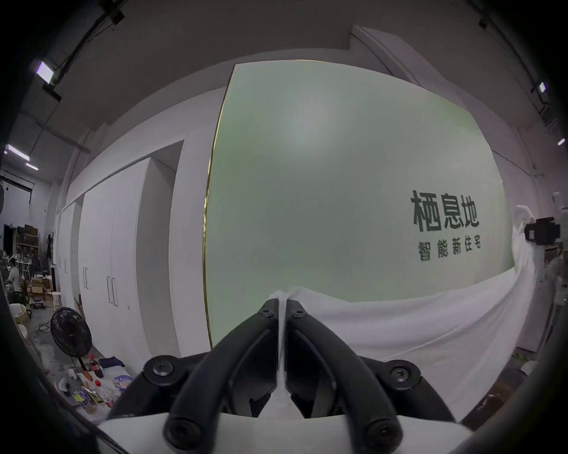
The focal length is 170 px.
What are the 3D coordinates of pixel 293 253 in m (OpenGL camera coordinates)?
(0.015, -0.042, -0.278)

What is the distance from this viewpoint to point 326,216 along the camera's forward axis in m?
0.287

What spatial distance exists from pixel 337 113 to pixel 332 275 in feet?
1.167

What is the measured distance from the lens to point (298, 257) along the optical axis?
0.277 m

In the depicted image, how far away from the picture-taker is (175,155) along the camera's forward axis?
45.60 inches

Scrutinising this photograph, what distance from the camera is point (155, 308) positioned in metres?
1.009

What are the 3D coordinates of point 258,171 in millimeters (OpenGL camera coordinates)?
(-48, 106, -303)

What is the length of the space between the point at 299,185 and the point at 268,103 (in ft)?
0.766

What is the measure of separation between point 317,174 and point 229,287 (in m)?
0.258

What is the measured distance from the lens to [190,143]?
97.4 centimetres

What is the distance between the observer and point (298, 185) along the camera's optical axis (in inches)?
11.68

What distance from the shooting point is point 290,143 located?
1.022 ft

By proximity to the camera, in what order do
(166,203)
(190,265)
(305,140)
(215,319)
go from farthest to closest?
1. (166,203)
2. (190,265)
3. (305,140)
4. (215,319)

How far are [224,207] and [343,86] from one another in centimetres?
45.5

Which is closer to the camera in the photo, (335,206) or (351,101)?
(335,206)

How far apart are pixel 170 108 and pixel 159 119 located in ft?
0.567

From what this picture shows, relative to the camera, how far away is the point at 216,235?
11.22 inches

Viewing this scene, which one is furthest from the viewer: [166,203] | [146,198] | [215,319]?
[166,203]

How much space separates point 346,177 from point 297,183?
0.096 meters

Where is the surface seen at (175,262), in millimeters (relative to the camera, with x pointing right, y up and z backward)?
(-616, -195, -818)

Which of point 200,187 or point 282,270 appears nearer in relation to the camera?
point 282,270

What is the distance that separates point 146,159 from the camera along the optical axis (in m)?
1.086

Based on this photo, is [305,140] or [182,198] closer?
[305,140]
